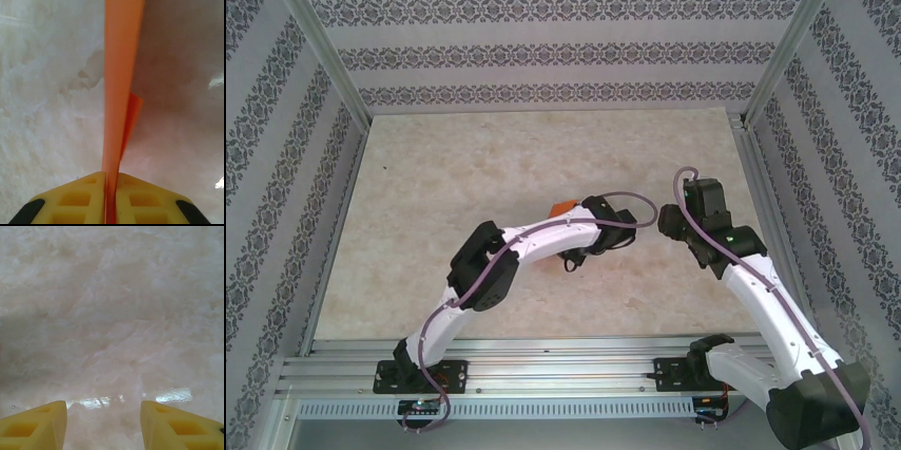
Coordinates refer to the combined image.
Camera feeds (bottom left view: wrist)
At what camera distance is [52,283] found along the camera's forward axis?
1.073 feet

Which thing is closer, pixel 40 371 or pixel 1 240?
pixel 40 371

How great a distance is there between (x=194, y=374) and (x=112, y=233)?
11.33 inches

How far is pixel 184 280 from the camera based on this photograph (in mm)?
307

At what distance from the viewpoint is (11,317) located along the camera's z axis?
1.028ft

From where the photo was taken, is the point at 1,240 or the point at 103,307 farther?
the point at 1,240

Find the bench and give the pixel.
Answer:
(140, 310)

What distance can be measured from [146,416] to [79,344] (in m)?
0.22

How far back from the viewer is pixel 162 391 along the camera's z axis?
0.846ft

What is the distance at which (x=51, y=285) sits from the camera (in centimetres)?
32.6

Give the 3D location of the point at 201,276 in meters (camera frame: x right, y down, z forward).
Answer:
(0.146, -0.101, 0.306)

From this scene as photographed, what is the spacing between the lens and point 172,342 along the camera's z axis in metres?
0.28

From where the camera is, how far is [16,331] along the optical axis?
12.00 inches

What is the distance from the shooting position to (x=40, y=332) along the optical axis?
300mm

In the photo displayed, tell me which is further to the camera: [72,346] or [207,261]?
[207,261]

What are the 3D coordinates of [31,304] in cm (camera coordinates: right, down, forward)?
(-14.2, -5.9, 31.8)

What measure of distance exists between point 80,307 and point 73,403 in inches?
6.02

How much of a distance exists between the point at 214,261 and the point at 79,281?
0.23 meters
